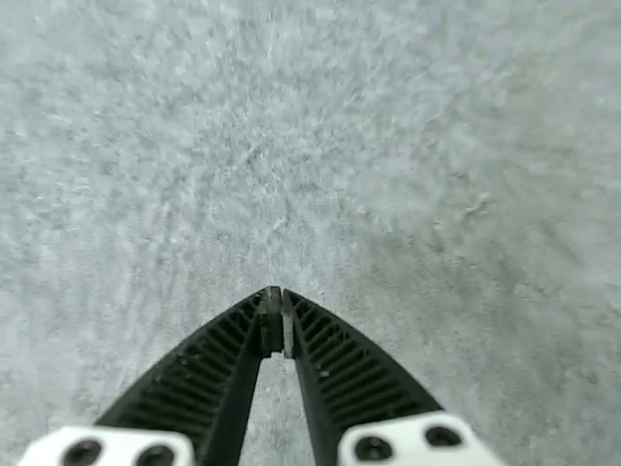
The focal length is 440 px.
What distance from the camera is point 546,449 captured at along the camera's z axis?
203mm

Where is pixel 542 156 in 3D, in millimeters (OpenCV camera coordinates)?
(113, -33, 206)

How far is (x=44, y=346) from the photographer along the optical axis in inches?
7.47

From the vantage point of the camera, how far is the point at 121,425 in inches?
3.09

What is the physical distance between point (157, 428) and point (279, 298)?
54mm

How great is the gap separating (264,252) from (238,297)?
0.023 meters

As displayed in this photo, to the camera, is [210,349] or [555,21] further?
[555,21]

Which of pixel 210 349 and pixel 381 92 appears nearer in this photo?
pixel 210 349

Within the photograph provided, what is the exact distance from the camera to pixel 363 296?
0.199 meters

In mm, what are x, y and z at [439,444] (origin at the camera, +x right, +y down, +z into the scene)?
(24, 37, 75)

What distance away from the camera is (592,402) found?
0.671ft

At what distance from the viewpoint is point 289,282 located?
19.8 cm

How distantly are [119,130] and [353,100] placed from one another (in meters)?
0.105

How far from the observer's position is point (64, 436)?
7.3cm

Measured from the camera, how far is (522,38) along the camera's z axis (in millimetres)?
206

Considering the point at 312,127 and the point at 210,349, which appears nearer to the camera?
the point at 210,349

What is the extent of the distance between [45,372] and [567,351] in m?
0.233

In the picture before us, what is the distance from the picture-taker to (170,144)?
19.5cm

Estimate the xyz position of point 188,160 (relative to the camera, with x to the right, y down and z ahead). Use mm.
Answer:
(-49, -29, 195)

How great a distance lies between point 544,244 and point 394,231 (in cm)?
7.1

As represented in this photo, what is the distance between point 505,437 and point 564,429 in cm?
2.9
